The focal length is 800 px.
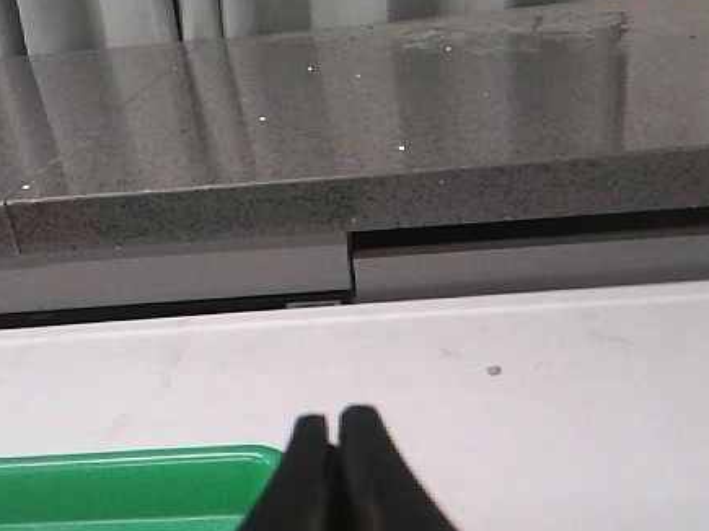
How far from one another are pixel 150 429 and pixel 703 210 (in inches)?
14.73

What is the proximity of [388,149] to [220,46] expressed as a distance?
54.2cm

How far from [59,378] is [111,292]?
0.256 feet

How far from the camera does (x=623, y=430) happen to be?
42.1 cm

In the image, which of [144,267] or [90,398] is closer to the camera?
[90,398]

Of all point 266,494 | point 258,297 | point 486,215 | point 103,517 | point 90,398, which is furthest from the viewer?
point 258,297

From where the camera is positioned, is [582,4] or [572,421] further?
[582,4]

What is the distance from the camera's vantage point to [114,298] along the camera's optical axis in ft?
1.875

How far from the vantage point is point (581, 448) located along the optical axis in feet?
1.348

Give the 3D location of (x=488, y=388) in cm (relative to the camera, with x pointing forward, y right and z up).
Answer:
(46.3, 7.6, -7.0)

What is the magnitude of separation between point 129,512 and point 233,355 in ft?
0.474

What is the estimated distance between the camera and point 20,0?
3.518 ft

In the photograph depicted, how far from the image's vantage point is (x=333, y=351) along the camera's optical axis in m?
0.513

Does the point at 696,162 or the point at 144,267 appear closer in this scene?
the point at 696,162

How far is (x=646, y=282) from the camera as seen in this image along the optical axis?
1.829ft

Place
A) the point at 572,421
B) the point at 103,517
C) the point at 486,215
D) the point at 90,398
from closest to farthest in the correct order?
the point at 103,517 → the point at 572,421 → the point at 90,398 → the point at 486,215

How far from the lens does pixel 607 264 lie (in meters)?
0.552

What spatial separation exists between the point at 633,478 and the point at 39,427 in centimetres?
32.5

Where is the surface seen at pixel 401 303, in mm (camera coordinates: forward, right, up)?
(559, 33, -27)

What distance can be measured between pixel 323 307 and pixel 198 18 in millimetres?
646

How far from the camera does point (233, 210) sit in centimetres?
52.8

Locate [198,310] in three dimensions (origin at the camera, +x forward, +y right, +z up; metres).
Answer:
(0.577, -0.113, -0.032)

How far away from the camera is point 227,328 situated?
551 millimetres
